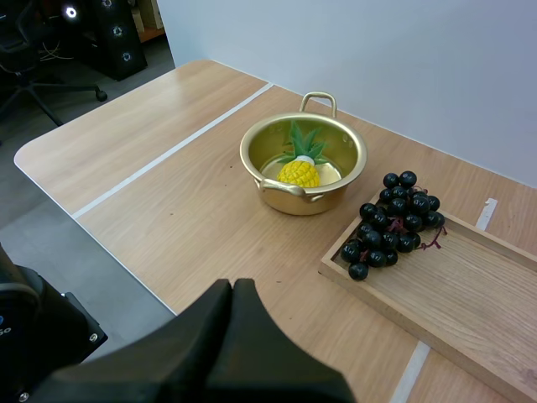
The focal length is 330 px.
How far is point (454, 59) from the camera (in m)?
0.432
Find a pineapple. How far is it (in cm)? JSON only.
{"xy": [299, 172], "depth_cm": 41.5}
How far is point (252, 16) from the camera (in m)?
0.601
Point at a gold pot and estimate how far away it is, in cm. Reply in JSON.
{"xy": [331, 196], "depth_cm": 41.0}
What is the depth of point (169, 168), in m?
0.511
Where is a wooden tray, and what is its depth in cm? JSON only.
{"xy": [470, 294], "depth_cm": 35.4}
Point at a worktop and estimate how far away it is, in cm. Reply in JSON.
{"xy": [169, 168], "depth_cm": 51.1}
